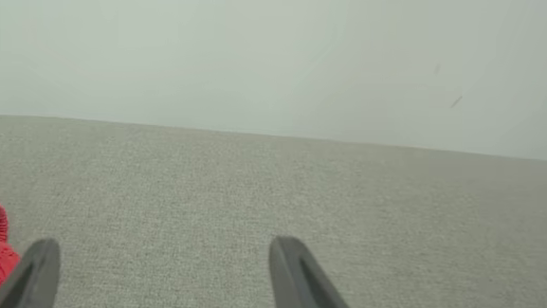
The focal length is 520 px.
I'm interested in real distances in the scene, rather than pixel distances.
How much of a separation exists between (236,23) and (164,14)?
3.18 inches

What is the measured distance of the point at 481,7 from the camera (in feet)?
2.06

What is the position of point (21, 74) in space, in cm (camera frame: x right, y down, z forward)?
(-30.3, -10.1, 59.9)

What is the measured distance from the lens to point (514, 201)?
0.39 metres

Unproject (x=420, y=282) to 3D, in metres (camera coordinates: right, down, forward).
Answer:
(0.077, 0.068, 0.286)

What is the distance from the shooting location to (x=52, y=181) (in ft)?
1.09

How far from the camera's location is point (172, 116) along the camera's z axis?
635 mm

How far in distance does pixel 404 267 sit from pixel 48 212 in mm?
210

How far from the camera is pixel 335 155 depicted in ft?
1.46

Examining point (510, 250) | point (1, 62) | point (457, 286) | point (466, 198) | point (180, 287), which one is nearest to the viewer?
point (180, 287)

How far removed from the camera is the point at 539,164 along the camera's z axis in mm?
479

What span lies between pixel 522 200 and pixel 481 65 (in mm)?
287

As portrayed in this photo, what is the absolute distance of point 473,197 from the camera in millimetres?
390

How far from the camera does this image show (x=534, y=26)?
64.0 cm

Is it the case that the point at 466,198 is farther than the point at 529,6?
No

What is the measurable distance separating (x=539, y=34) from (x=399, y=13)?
0.503 ft

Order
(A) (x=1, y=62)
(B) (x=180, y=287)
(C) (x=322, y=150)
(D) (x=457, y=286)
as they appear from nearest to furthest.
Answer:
(B) (x=180, y=287) → (D) (x=457, y=286) → (C) (x=322, y=150) → (A) (x=1, y=62)

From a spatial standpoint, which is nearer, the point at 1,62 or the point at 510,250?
the point at 510,250

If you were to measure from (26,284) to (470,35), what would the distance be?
0.62 m

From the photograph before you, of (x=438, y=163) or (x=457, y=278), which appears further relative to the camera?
(x=438, y=163)

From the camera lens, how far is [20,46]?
58.7 centimetres

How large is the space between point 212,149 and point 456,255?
19.4 cm

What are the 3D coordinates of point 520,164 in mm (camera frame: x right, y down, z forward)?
(198, 12, 473)
